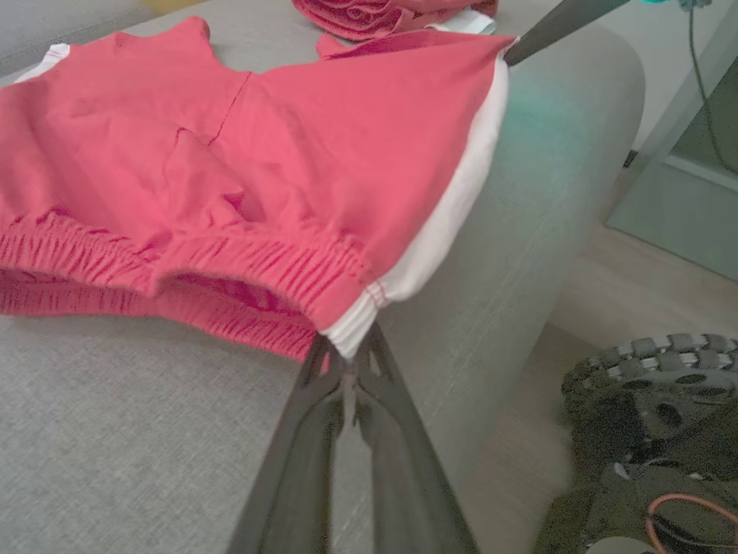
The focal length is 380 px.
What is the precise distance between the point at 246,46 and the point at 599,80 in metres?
0.35

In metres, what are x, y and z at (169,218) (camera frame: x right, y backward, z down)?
(-0.083, -0.154, -0.025)

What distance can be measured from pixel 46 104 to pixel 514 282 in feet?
1.01

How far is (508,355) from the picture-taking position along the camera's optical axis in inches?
8.26

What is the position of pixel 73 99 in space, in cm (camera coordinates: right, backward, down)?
(-18.4, -22.5, -11.1)

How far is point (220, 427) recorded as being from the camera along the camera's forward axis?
0.500 feet

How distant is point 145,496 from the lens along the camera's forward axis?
0.13 meters

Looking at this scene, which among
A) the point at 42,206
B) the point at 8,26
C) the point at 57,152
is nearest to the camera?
the point at 42,206

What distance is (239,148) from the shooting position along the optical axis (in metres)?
0.22

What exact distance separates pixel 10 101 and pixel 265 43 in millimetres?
223

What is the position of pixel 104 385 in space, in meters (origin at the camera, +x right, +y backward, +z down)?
(-0.112, -0.150, 0.046)

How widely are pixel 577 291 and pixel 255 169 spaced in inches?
26.40

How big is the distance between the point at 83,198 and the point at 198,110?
0.10 meters

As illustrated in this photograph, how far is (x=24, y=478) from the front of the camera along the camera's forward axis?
4.98 inches

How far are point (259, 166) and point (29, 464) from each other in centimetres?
16.1

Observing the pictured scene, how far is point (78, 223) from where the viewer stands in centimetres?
14.6

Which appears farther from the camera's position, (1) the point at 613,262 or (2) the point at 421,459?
(1) the point at 613,262

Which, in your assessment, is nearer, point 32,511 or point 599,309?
point 32,511

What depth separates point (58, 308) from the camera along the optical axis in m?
0.16

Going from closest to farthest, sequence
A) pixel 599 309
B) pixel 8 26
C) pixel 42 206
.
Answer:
pixel 42 206 → pixel 8 26 → pixel 599 309

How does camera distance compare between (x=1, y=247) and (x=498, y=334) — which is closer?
(x=1, y=247)

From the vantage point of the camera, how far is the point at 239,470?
146 mm

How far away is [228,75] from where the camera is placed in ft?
0.91
